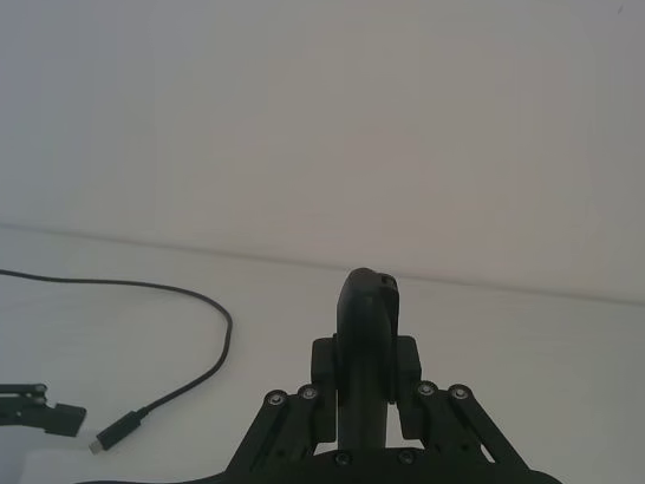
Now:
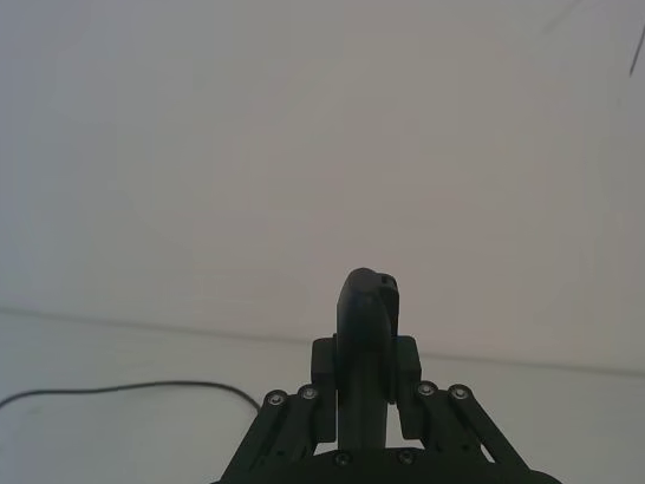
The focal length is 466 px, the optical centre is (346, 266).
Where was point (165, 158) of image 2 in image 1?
[136, 46]
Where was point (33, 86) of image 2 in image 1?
out of view
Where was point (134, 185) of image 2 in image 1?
[100, 76]
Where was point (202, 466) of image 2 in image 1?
[170, 359]
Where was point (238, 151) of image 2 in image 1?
[216, 42]
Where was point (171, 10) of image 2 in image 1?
out of view
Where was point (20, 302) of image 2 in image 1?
out of view
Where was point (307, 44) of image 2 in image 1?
out of view
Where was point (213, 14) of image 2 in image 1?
out of view
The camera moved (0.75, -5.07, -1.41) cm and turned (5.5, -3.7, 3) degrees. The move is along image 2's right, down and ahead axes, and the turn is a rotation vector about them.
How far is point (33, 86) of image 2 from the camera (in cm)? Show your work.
Match in image 1: out of view, so can't triangulate
Depth ≈ 53.7 cm
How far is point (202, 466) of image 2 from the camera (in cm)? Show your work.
Match in image 1: (170, 359)
Lens distortion: small
Without the rotation = (170, 359) rotated by (-5.5, 3.7, -3) degrees = (206, 412)
Disparity in y = 412 - 466 = -54 px
Pixels from centre = 412 - 266 = 146 px
Depth = (focal length · move down - pixels from centre · move ahead) / disparity = (466 · (-5.07) - 146 · (-1.41)) / (-54) = (-2362.62 - (-205.86)) / (-54) = -2156.76 / (-54) = 39.9 cm
